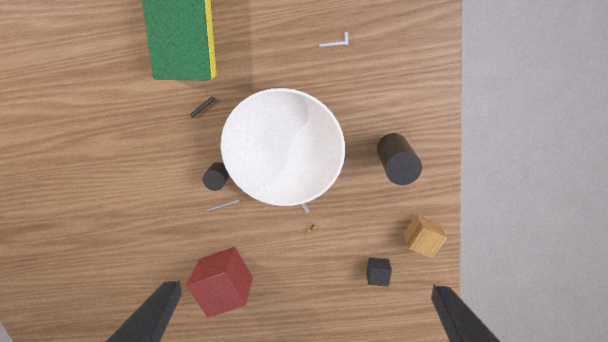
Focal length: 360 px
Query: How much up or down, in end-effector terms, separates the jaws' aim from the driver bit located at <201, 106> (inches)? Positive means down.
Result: -0.3
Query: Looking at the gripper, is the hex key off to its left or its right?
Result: right
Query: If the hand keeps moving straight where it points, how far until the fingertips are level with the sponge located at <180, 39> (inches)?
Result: 11.4
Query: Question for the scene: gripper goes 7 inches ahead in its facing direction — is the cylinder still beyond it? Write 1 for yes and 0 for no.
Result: 1
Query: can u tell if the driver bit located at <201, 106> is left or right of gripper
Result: left
